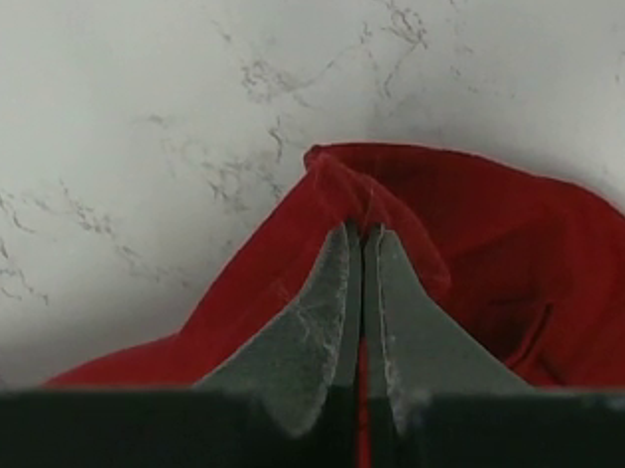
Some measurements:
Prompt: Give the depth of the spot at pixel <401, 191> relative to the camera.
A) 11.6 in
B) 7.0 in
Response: A

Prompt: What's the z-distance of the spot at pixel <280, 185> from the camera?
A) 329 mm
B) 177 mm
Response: A

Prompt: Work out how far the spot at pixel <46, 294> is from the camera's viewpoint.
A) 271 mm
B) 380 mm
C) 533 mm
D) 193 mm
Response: B

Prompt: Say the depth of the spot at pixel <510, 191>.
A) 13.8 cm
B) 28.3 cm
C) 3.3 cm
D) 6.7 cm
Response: B

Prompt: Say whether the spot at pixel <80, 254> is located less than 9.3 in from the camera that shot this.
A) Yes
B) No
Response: B

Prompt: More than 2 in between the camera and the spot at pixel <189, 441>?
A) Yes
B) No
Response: B

